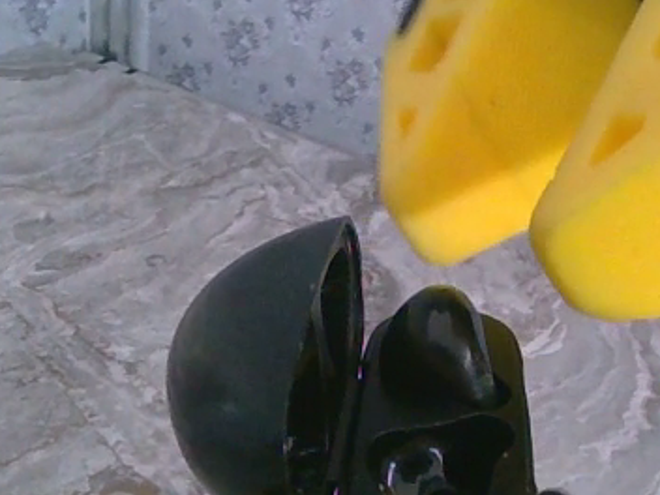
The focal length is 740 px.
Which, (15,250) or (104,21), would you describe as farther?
(104,21)

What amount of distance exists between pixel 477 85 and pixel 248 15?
0.68 m

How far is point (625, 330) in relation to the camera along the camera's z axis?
0.52 meters

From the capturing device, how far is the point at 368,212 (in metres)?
0.59

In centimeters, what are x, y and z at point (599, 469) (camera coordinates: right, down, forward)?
(15.4, 12.7, 39.9)

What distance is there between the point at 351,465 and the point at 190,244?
17.55 inches

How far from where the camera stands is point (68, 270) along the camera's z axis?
0.46 m

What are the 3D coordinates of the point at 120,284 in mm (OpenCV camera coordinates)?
(-125, 23, 461)

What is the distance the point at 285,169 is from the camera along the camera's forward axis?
2.045ft

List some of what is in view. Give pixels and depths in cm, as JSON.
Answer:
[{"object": "black earbud", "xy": [439, 345], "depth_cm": 8.4}, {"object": "open charging case", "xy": [439, 479], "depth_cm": 7.7}]

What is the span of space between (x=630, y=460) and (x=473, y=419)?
0.38m

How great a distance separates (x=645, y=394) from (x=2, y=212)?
0.43 m

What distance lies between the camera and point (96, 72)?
705 millimetres

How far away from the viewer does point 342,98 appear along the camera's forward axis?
73.9 centimetres

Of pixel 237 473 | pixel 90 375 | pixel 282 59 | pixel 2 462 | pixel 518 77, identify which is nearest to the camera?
pixel 237 473

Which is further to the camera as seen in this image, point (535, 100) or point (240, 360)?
point (535, 100)

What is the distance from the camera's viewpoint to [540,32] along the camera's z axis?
0.354 ft

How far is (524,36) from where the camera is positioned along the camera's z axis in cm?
10.6
